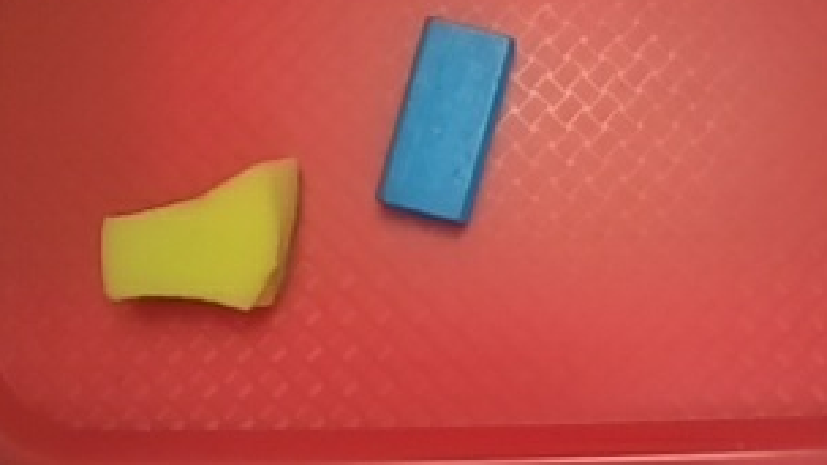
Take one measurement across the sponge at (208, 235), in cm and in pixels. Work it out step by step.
Real size ≈ 5.7 cm
Endpoints: (102, 235), (292, 235)
Size in the image = 292 − 102 = 190 px
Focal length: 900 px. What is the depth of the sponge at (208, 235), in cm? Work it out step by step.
Distance from the camera = focal length × real size / size in the image = 900 × 5.7 / 190 = 27.0 cm
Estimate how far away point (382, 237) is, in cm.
29.4
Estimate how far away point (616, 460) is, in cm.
27.5
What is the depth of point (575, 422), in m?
0.289
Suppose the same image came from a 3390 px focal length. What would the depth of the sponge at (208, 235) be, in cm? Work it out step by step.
Distance from the camera = focal length × real size / size in the image = 3390 × 5.7 / 190 = 101.7 cm
